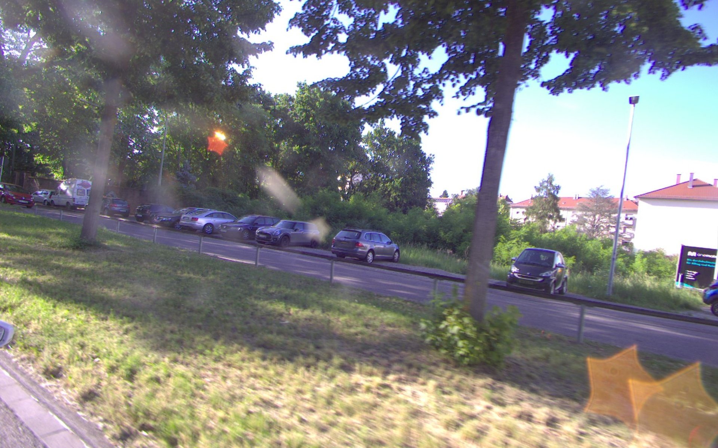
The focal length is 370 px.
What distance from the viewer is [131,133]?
119 feet

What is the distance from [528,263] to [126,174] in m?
54.6

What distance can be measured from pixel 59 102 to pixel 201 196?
12.0 meters

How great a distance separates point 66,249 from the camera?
915cm

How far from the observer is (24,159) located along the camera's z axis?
179 ft

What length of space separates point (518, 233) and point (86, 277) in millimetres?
23533

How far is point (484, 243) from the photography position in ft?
14.1

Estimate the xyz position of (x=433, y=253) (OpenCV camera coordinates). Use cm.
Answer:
(429, 111, 2187)

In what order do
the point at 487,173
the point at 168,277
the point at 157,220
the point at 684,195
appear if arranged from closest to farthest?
the point at 487,173 < the point at 168,277 < the point at 157,220 < the point at 684,195

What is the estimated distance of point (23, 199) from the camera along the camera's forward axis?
25.6m

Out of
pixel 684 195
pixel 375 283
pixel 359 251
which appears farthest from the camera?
pixel 684 195

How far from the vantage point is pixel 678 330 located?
9.33 metres

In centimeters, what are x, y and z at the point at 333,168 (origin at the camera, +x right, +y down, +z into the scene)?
(-395, -900, 5265)

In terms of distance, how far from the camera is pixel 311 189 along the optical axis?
50.7 meters

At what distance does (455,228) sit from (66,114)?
34.0 m

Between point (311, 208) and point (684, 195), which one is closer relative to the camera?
point (311, 208)

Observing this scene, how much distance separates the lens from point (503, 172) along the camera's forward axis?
4344 mm

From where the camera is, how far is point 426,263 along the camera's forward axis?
62.3ft

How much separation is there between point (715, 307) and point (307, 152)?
4721 cm

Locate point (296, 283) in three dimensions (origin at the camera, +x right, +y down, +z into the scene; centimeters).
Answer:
(-140, 105, 808)

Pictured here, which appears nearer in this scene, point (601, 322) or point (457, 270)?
point (601, 322)

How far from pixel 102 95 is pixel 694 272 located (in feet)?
86.6

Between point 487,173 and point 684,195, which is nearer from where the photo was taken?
point 487,173
